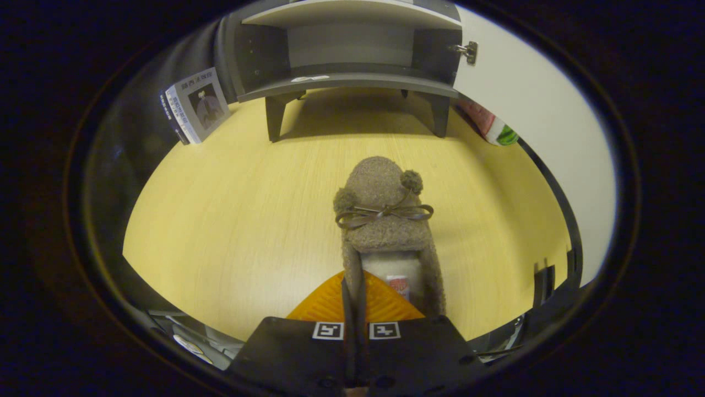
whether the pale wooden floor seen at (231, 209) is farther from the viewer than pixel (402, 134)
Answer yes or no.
No

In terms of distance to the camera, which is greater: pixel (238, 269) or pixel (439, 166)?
Pixel (439, 166)

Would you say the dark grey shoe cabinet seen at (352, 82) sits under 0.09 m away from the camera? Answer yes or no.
No

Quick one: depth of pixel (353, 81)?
Roughly 0.194 m

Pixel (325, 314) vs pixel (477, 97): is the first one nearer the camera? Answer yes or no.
Yes

